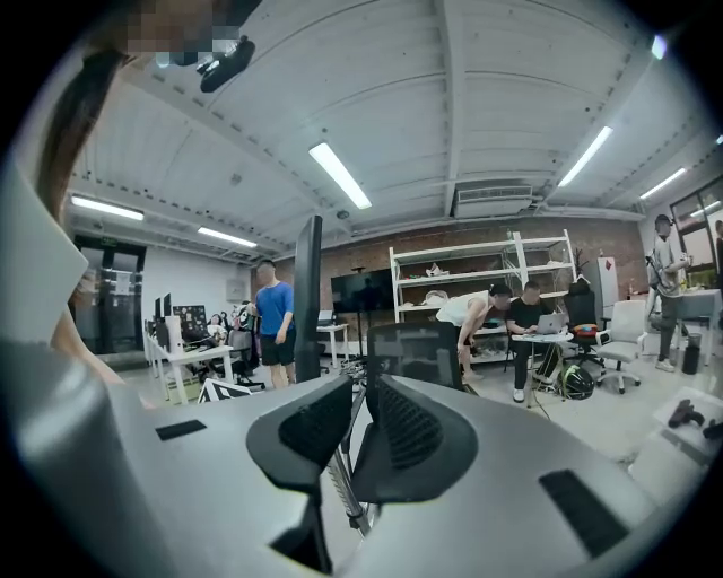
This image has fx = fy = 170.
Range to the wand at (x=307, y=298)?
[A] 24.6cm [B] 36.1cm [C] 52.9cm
A
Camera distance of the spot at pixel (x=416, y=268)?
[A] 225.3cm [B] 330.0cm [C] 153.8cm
B
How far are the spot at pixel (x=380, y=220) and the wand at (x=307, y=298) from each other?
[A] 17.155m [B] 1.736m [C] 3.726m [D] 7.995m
C
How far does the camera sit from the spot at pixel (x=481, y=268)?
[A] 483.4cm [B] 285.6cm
B
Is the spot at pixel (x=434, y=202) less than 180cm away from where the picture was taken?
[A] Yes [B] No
B
